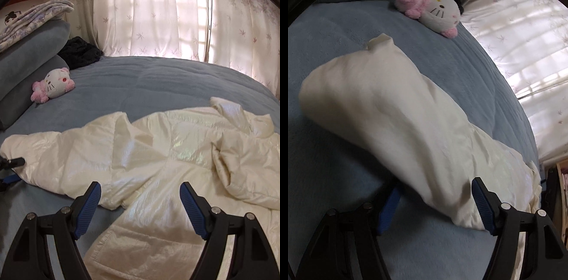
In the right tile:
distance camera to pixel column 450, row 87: 22 cm
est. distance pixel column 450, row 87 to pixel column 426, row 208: 20 cm
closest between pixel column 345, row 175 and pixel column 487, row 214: Pixel column 487, row 214
